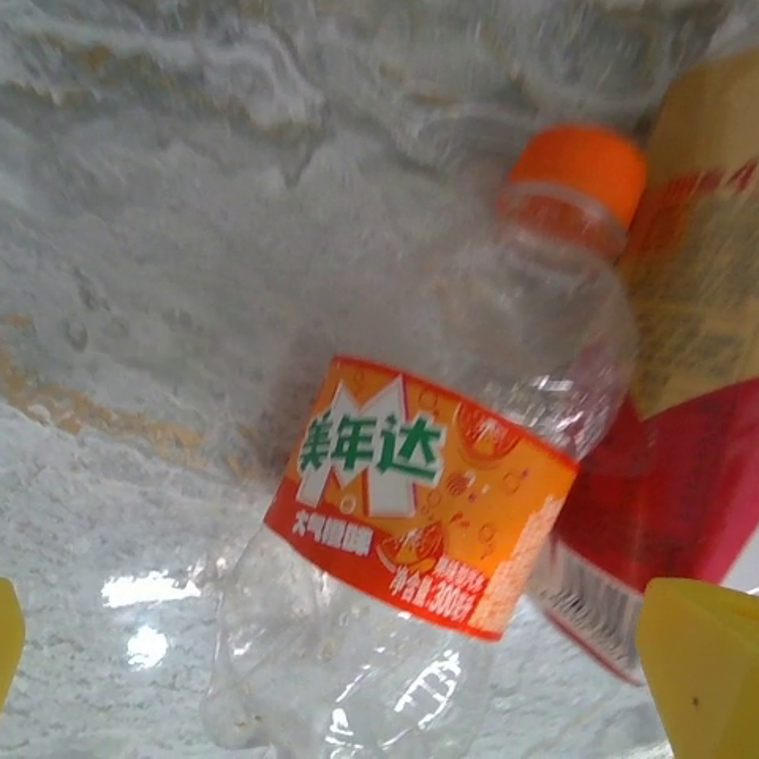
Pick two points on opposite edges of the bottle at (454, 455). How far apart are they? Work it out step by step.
Physical size ≈ 5.5 cm
Endpoints: (319, 397), (561, 502)
Size in the image = √((561 - 319)² + (502 - 397)²) = 264 px
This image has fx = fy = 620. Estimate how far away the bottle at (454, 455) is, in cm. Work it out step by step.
Depth = focal length × physical size / size in the image = 620 × 5.5 / 264 = 12.9 cm
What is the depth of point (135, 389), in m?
0.151
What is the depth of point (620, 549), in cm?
13.5
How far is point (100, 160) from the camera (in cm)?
14.1
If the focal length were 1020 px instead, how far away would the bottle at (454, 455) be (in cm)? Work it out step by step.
Depth = focal length × physical size / size in the image = 1020 × 5.5 / 264 = 21.2 cm
